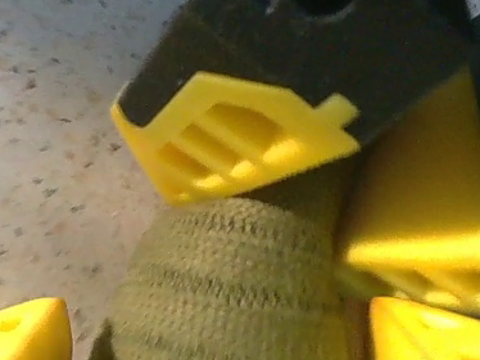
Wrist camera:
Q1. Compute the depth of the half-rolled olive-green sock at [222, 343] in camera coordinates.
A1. 7.9 centimeters

